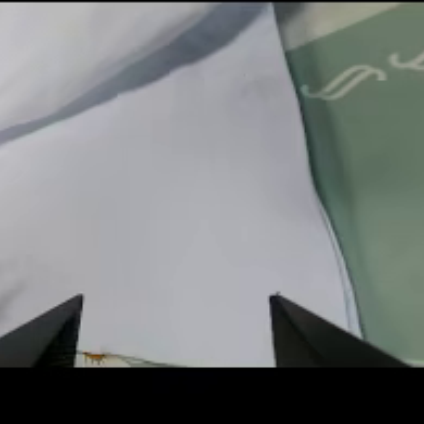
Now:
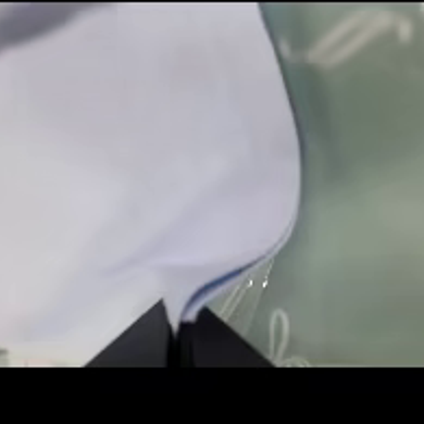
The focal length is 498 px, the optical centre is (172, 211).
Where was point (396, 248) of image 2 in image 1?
[387, 241]
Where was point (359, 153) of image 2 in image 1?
[354, 153]
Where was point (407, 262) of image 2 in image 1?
[396, 253]
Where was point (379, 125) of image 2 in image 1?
[368, 128]
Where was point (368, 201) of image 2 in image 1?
[363, 196]
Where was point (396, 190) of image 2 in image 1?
[384, 185]
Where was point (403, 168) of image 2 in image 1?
[387, 165]
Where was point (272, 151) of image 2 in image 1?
[290, 155]
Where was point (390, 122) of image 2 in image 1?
[376, 126]
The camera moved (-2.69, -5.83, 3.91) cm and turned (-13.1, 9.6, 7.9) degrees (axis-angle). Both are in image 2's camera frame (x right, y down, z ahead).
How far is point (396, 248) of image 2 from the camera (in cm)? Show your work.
Same point in image 1: (387, 241)
Lens distortion: small
Without the rotation = (387, 241) rotated by (13.1, -9.6, -7.9) degrees = (291, 105)
Disparity in y = 105 - 248 = -143 px
Pixels from centre = 105 - 211 = -106 px
Depth = (focal length * move down - pixels from centre * move ahead) / disparity = (498 * (-5.83) - (-106) * 3.91) / (-143) = (-2903.34 - (-414.46)) / (-143) = -2488.88 / (-143) = 17.4 cm
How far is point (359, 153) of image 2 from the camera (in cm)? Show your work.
Same point in image 1: (354, 153)
Lens distortion: small
Without the rotation = (354, 153) rotated by (13.1, -9.6, -7.9) degrees = (254, 18)
Disparity in y = 18 - 153 = -135 px
Pixels from centre = 18 - 211 = -193 px
Depth = (focal length * move down - pixels from centre * move ahead) / disparity = (498 * (-5.83) - (-193) * 3.91) / (-135) = (-2903.34 - (-754.63)) / (-135) = -2148.71 / (-135) = 15.9 cm
